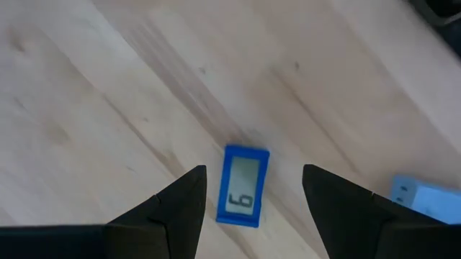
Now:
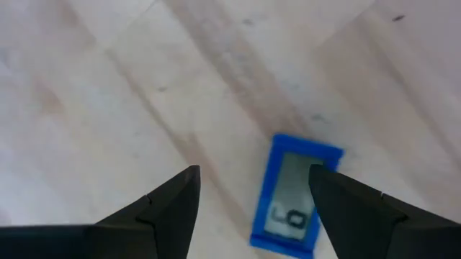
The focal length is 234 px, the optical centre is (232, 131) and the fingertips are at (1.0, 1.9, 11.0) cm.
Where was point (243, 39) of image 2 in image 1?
[200, 82]
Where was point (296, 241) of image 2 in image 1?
[247, 216]
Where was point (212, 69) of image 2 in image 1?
[180, 103]
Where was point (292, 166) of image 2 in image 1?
[239, 165]
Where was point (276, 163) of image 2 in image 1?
[228, 164]
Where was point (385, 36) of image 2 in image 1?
[290, 77]
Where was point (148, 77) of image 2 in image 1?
[135, 111]
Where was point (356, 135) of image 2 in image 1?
[279, 141]
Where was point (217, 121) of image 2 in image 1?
[187, 139]
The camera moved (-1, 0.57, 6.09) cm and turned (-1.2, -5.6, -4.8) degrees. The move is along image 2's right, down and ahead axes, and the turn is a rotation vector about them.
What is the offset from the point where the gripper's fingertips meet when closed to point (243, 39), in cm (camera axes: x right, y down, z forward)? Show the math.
Match in image 1: (200, 82)
Lens distortion: small
Without the rotation = (200, 82) rotated by (1.2, 5.6, 4.8) degrees = (227, 76)
Disparity in y = 76 − 39 = 37 px
Pixels from centre = 76 − 131 = -55 px
Depth = (focal length × move down − pixels from centre × move ahead) ÷ disparity = (234 × 0.57 − (-55) × 6.09) ÷ 37 = (133.38 − (-334.95)) ÷ 37 = 468.33 ÷ 37 = 12.7 cm
Right of the camera = (x − centre x) × depth ÷ focal length = (243 − 232) × 12.7 ÷ 234 = 0.6 cm
Down from the camera = (y − centre y) × depth ÷ focal length = (39 − 131) × 12.7 ÷ 234 = -5.0 cm
Offset = (right, down, depth) − fingertips = (0.6, -5.0, 12.7) − (1.0, 1.9, 11.0) = (-0.4, -6.9, 1.7) cm
Is that point where the fingertips would close? no
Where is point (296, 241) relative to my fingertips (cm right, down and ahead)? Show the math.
Match in image 1: (247, 216)
Lens distortion: small
Without the rotation = (247, 216) rotated by (1.2, 5.6, 4.8) degrees = (263, 213)
Disparity in x = 263 − 296 = -33 px
Pixels from centre = 263 − 232 = 31 px
Depth = (focal length × move right − pixels from centre × move ahead) ÷ disparity = (234 × (-1) − 31 × 6.09) ÷ (-33) = (-234 − 188.79) ÷ (-33) = -422.79 ÷ (-33) = 12.8 cm
Right of the camera = (x − centre x) × depth ÷ focal length = (296 − 232) × 12.8 ÷ 234 = 3.5 cm
Down from the camera = (y − centre y) × depth ÷ focal length = (241 − 131) × 12.8 ÷ 234 = 6.0 cm
Offset = (right, down, depth) − fingertips = (3.5, 6.0, 12.8) − (1.0, 1.9, 11.0) = (2.5, 4.1, 1.8) cm
Is that point where the fingertips would close? no
